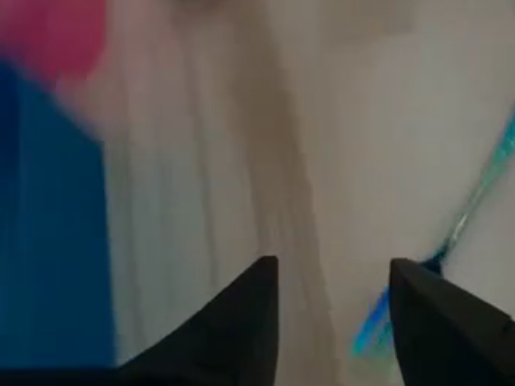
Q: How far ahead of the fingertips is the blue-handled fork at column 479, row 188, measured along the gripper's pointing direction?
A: 0.105 metres.
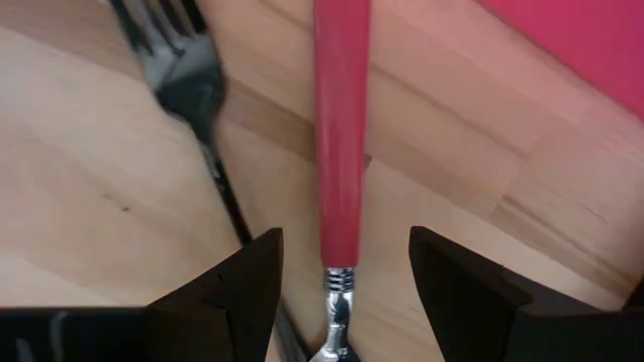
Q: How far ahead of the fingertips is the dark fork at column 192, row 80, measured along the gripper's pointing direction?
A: 0.016 metres.
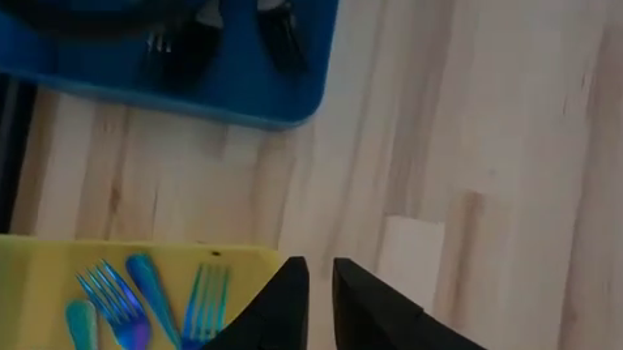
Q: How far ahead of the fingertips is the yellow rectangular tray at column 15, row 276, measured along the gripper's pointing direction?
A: 0.145 metres.
